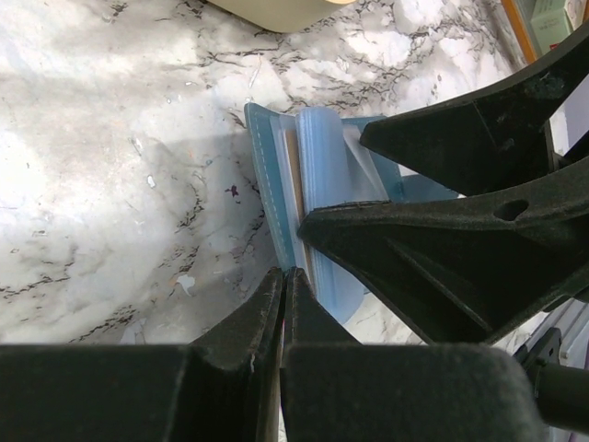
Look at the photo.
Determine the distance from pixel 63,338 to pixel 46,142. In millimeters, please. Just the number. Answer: 67
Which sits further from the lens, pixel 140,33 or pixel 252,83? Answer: pixel 252,83
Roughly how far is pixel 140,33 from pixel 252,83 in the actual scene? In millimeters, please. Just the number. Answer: 55
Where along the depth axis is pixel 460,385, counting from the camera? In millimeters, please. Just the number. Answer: 31
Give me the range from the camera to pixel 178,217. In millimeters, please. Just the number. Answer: 167
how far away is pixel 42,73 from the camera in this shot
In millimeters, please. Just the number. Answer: 138
